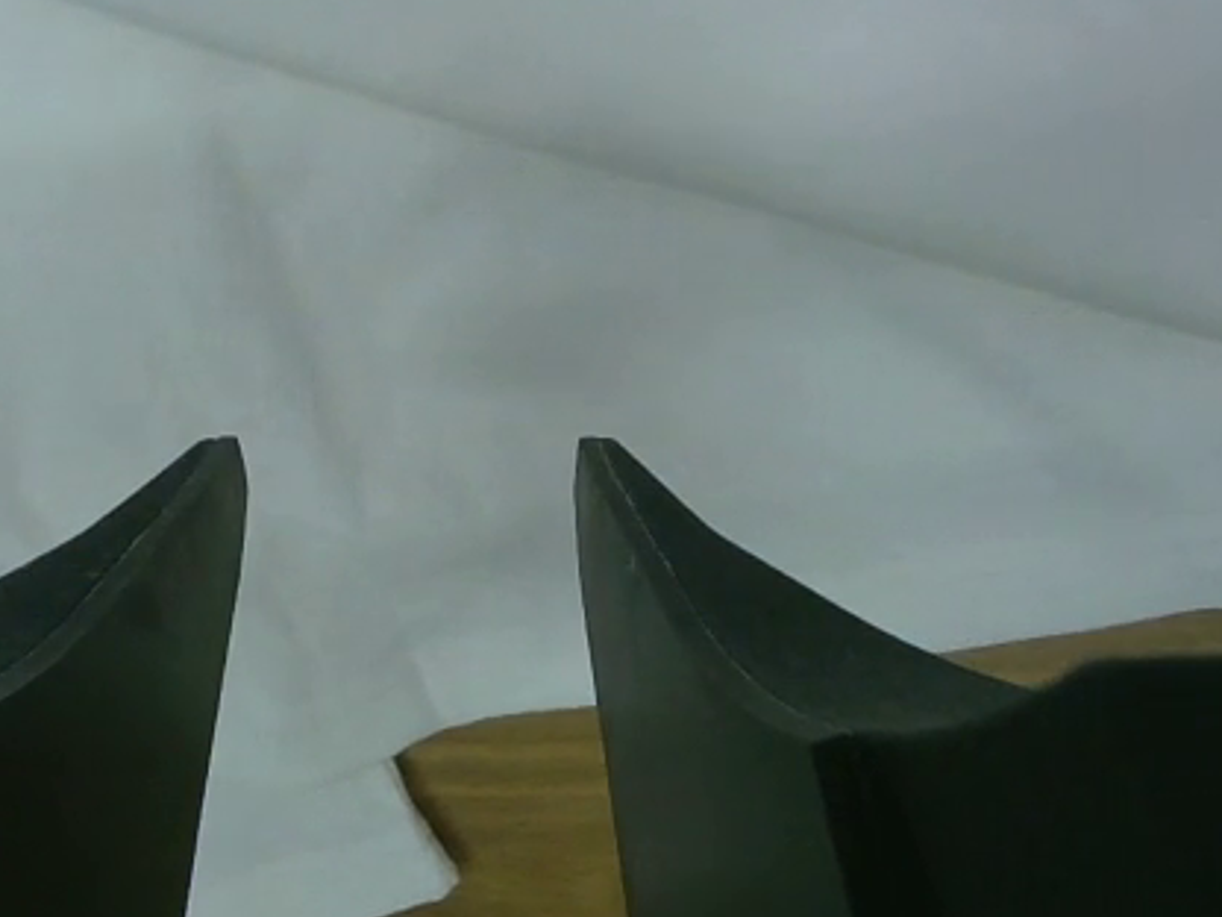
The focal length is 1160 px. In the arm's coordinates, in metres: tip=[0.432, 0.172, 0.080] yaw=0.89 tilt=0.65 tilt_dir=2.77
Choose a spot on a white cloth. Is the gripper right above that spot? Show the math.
White cloth: pixel (832, 13)
Where the gripper would land: (495, 334)
Gap right in the image: about 0.054 m
Gap up in the image: about 0.055 m
Image right, in the arm's axes = (cos(yaw), sin(yaw)) = (cos(0.89), sin(0.89)) = (0.629, 0.777)
Image up, in the arm's axes = (-sin(yaw), cos(yaw)) = (-0.777, 0.629)
Move = gap right * image right + gap up * image up = 0.054 * (0.629, 0.777) + 0.055 * (-0.777, 0.629) = (-0.009, 0.077) m
Target = tip + move = (0.432, 0.172) + (-0.009, 0.077) = (0.423, 0.249) m
Length of the move = sqrt((-0.009)^2 + 0.077^2) = 0.078 m
Lined up (within 0.02 m)? 0.078 >= 0.02, so no
